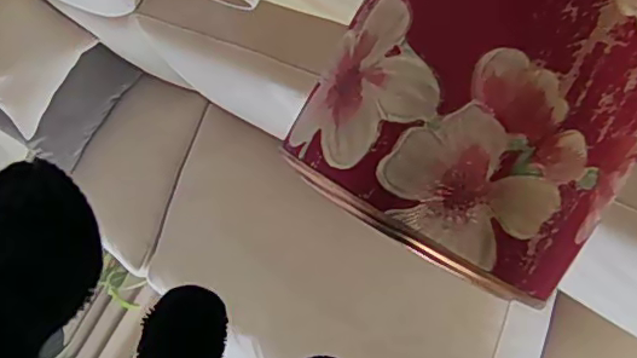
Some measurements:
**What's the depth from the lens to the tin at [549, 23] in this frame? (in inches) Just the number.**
7.4

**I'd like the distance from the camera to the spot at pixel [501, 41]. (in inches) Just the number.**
7.4

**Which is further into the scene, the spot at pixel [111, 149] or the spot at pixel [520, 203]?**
spot at pixel [111, 149]

